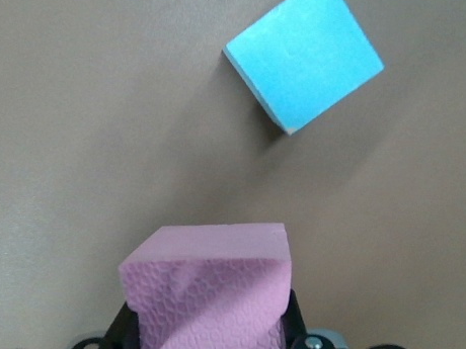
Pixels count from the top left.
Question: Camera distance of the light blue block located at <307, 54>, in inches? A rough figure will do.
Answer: 8 in

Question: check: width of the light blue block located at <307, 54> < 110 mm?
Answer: yes

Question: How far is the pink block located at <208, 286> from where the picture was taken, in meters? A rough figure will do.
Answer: 0.14 m

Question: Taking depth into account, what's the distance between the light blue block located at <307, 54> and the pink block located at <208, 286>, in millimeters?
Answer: 127 mm

